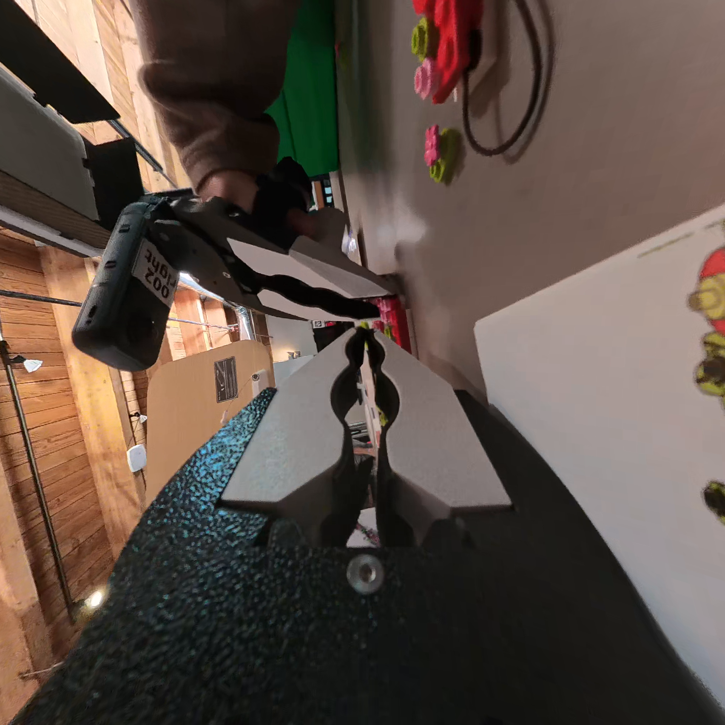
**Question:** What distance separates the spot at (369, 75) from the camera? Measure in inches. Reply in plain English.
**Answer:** Measured from the camera, the spot at (369, 75) is 6.9in away.

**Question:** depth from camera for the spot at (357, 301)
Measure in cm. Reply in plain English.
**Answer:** The camera is separated from the spot at (357, 301) by 20.6cm.

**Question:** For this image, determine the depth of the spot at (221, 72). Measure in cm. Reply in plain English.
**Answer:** From where the picture was taken, the spot at (221, 72) is about 18.1cm away.

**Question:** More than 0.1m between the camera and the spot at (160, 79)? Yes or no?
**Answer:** yes

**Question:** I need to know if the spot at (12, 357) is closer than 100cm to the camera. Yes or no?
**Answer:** no

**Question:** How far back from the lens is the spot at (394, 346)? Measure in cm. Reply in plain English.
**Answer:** The camera sees the spot at (394, 346) at a depth of 11.8cm.

